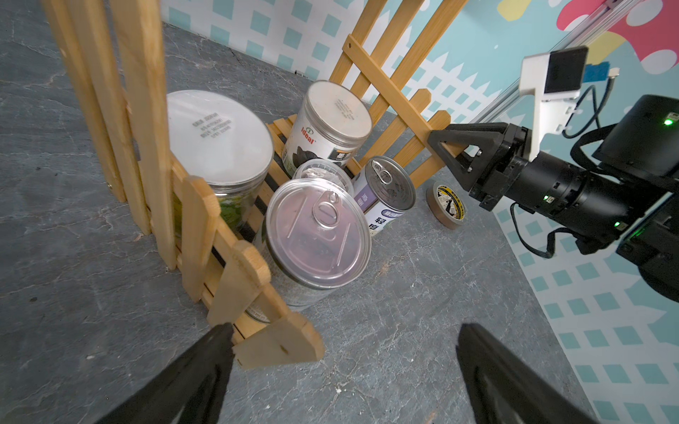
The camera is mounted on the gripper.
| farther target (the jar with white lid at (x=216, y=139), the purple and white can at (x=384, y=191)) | The purple and white can. |
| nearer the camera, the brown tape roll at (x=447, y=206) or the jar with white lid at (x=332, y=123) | The jar with white lid. |
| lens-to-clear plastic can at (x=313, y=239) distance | 153 mm. |
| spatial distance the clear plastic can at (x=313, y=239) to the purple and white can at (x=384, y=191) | 143 mm. |
